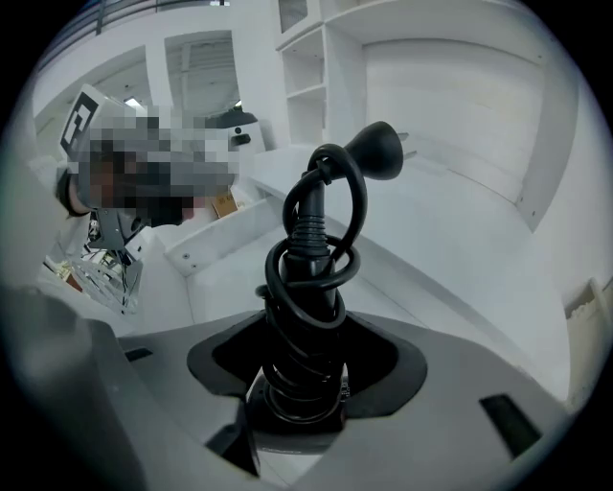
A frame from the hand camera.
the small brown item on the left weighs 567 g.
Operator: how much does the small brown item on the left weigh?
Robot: it weighs 567 g.
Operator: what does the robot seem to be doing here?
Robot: it looks like it's gripping and moving a black item with its cord wrapped around it.
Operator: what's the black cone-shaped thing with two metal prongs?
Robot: a power plug
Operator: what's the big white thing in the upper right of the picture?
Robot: it's a white shelving unit.
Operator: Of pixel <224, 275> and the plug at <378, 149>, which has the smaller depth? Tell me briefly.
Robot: Looks like the plug at <378, 149>.
